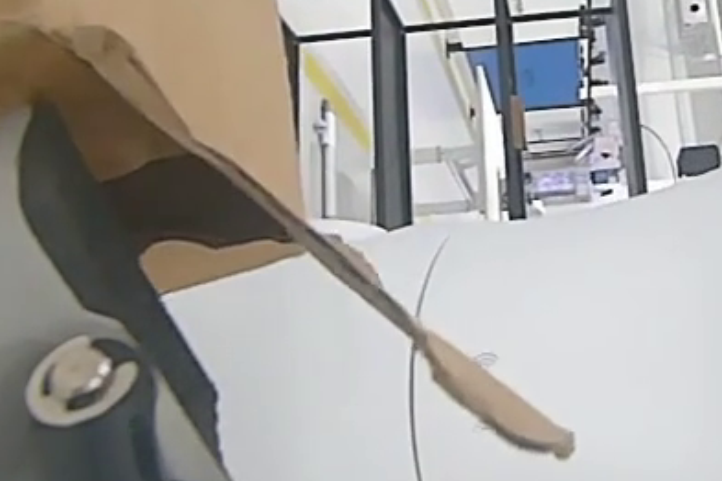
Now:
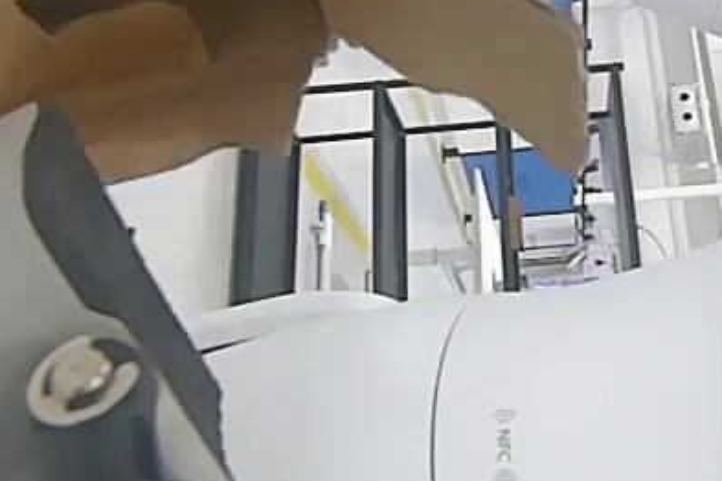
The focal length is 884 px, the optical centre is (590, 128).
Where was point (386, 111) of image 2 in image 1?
[385, 9]
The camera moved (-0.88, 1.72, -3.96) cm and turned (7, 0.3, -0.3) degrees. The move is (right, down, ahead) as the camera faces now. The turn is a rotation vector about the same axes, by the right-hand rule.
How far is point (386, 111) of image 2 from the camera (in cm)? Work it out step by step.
In image 1: (385, 9)
Lens distortion: small
Without the rotation = (385, 9) rotated by (-7, -0.3, 0.3) degrees = (382, 117)
Parallax in y = 117 - 111 = 6 px, too small to triangulate
Depth ~ 263.2 cm
